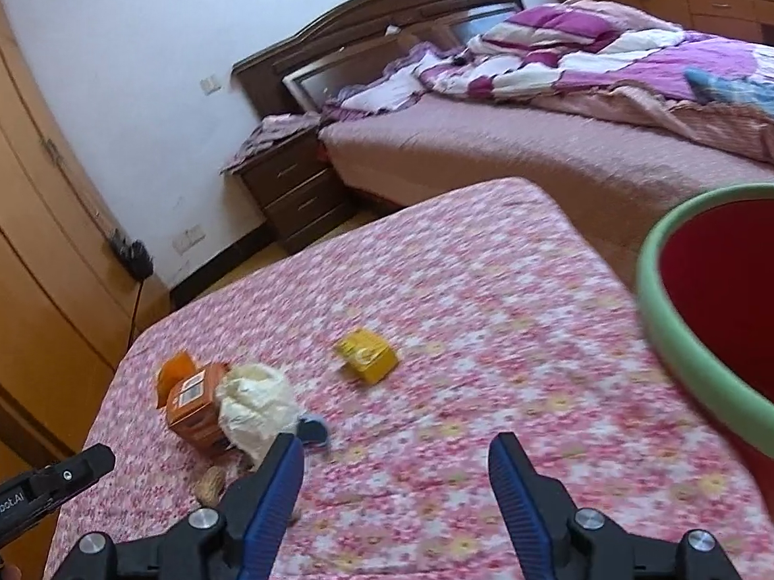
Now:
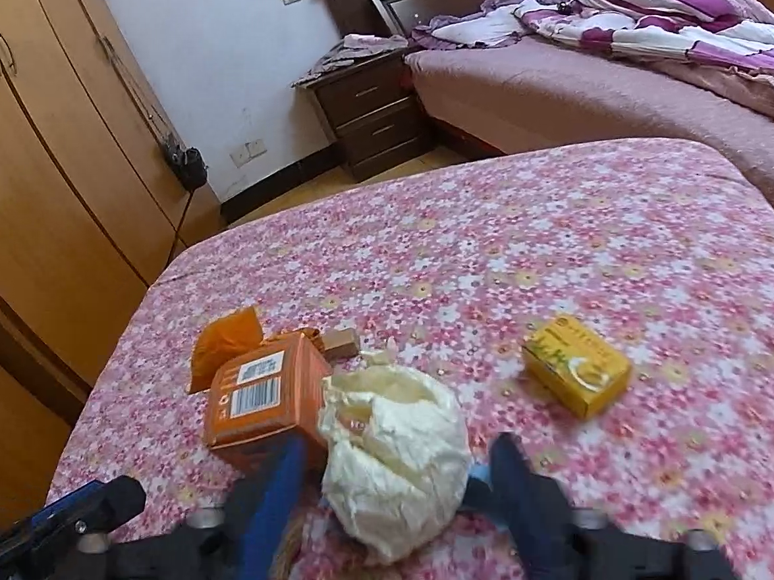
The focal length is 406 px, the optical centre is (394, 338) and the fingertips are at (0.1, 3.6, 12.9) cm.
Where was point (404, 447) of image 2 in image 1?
[253, 396]
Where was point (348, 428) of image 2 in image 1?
[229, 393]
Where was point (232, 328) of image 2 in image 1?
[177, 364]
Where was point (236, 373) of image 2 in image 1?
[181, 387]
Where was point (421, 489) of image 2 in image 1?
[264, 416]
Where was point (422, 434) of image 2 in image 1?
[263, 391]
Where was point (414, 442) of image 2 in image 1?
[259, 395]
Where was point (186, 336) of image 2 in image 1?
[152, 389]
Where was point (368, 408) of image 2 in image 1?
[238, 383]
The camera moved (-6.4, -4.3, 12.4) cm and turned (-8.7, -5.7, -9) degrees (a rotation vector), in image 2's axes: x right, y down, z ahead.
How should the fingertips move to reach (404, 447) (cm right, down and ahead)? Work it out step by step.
In image 1: (253, 396)
Lens distortion: small
Without the rotation = (253, 396) rotated by (8.7, 5.7, 9) degrees = (295, 315)
Shift in y = 315 - 447 = -132 px
Pixels from centre = 315 - 338 = -23 px
Depth = (focal length * move down - pixels from centre * move ahead) / shift = (406 * (-4.3) - (-23) * 12.4) / (-132) = (-1745.8 - (-285.2)) / (-132) = -1460.6 / (-132) = 11.1 cm
Right of the camera = (x - centre x) * depth / focal length = (404 - 394) * 11.1 / 406 = 0.3 cm
Down from the camera = (y - centre y) * depth / focal length = (447 - 338) * 11.1 / 406 = 3.0 cm
From the fingertips = (right, down, depth) - fingertips = (0.3, 3.0, 11.1) - (0.1, 3.6, 12.9) = (0.2, -0.6, -1.8) cm
Would closing now pinch that exact spot? maybe
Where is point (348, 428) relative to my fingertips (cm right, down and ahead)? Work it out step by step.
In image 1: (229, 393)
Lens distortion: small
Without the rotation = (229, 393) rotated by (8.7, 5.7, 9) degrees = (273, 308)
Shift in y = 308 - 428 = -120 px
Pixels from centre = 308 - 338 = -30 px
Depth = (focal length * move down - pixels from centre * move ahead) / shift = (406 * (-4.3) - (-30) * 12.4) / (-120) = (-1745.8 - (-372)) / (-120) = -1373.8 / (-120) = 11.4 cm
Right of the camera = (x - centre x) * depth / focal length = (348 - 394) * 11.4 / 406 = -1.3 cm
Down from the camera = (y - centre y) * depth / focal length = (428 - 338) * 11.4 / 406 = 2.5 cm
From the fingertips = (right, down, depth) - fingertips = (-1.3, 2.5, 11.4) - (0.1, 3.6, 12.9) = (-1.4, -1.1, -1.5) cm
Would closing now pinch that exact spot? maybe
